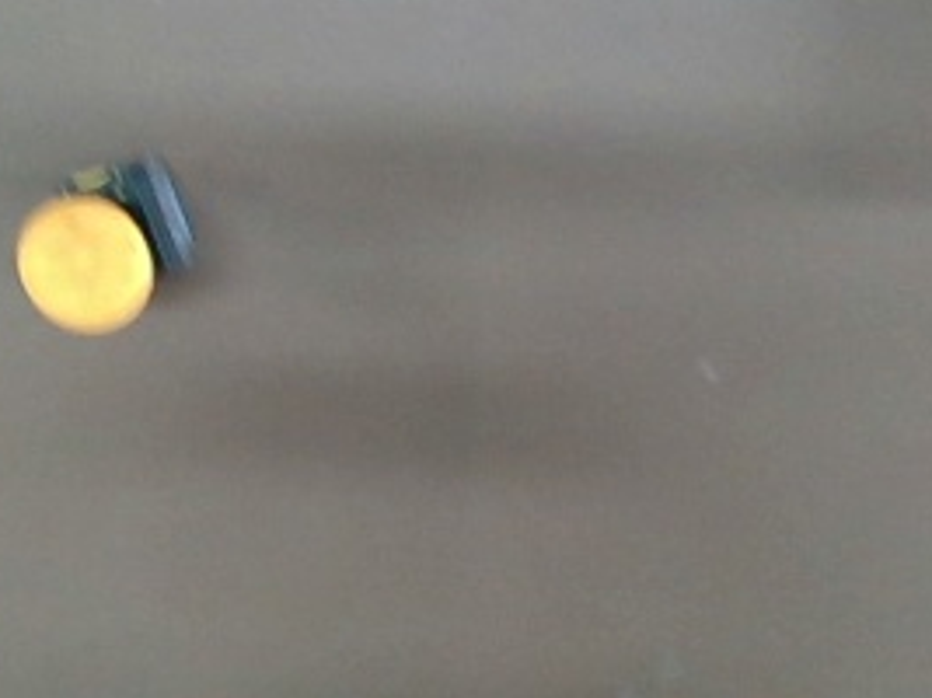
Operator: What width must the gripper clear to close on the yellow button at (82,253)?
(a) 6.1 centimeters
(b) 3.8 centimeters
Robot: b
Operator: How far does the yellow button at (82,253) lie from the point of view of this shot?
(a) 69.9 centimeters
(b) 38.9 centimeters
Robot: b
